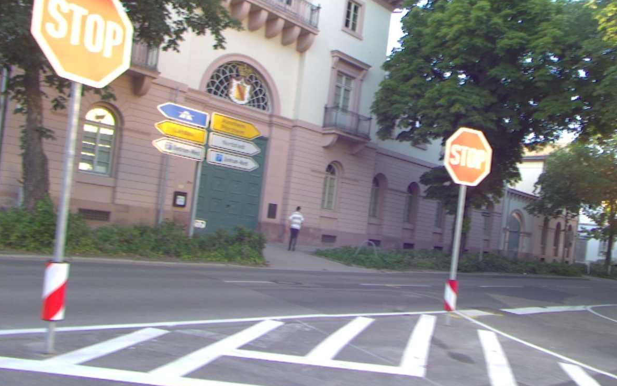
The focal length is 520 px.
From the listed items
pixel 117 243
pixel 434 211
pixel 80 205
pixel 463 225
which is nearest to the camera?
pixel 117 243

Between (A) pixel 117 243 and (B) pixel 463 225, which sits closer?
(A) pixel 117 243

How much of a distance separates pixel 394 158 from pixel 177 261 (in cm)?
1800

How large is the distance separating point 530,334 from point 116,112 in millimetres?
15709

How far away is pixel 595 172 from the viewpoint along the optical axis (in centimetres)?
3200

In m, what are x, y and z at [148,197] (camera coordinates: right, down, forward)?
(-5.81, 0.20, 19.63)

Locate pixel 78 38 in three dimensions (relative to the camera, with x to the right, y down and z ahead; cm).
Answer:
(-196, -127, 476)

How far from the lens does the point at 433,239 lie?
107 ft

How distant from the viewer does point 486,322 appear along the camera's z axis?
9119 mm

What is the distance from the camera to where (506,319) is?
32.8 feet

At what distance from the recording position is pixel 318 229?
2492 centimetres

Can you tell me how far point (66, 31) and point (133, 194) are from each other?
50.1ft

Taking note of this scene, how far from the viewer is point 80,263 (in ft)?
36.8

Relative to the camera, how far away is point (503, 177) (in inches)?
903

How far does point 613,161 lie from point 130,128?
32539mm

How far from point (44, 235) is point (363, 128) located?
1745 cm

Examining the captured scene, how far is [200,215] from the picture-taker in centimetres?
2180

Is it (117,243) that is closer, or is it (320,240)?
(117,243)

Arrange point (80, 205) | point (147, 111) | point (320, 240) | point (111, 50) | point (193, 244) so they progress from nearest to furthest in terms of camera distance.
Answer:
point (111, 50)
point (193, 244)
point (80, 205)
point (147, 111)
point (320, 240)

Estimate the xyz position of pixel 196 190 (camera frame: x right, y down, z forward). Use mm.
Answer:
(-4505, -52, 21665)

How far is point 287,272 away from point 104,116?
10442mm

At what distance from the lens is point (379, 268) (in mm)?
19418

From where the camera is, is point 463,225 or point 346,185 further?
point 346,185
